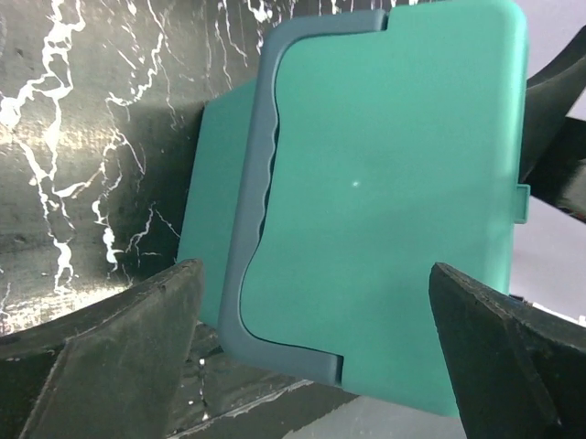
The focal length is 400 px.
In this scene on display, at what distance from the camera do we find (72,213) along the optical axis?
31.7cm

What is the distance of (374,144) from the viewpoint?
0.192 m

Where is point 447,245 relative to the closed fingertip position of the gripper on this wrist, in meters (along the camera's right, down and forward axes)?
(0.056, -0.008, 0.012)

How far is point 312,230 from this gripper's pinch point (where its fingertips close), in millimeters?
56

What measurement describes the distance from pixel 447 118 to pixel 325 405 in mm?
414

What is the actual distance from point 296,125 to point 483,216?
112 mm

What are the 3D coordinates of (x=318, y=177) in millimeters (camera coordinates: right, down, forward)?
(14, -22, 207)

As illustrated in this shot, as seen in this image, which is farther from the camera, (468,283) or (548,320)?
(468,283)

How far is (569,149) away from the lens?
212 millimetres

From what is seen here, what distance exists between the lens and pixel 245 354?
21.4 cm

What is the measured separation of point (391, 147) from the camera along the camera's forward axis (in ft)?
0.612

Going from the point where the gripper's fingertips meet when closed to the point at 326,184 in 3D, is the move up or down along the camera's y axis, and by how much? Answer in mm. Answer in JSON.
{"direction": "up", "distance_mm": 37}

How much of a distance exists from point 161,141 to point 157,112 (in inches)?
0.97

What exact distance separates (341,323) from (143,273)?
22.3 cm

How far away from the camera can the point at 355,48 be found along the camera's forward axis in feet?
0.683

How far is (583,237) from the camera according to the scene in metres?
0.657

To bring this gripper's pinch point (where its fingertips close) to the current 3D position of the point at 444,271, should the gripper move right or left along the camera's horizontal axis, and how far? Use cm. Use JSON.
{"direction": "right", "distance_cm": 4.3}

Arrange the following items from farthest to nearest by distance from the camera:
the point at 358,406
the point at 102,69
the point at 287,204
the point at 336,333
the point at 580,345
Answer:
the point at 358,406, the point at 102,69, the point at 287,204, the point at 336,333, the point at 580,345

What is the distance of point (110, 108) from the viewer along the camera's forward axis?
0.333m

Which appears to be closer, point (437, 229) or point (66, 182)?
point (437, 229)

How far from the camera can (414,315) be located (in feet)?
0.543

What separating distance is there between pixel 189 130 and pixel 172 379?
29.2cm

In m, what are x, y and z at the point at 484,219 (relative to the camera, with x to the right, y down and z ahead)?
(0.077, 0.000, 0.153)

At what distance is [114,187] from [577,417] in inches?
13.40

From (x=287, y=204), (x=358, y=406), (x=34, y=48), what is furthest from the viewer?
(x=358, y=406)

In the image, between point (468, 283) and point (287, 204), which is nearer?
point (468, 283)

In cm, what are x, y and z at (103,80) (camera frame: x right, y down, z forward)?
(-15.3, -11.2, 33.0)
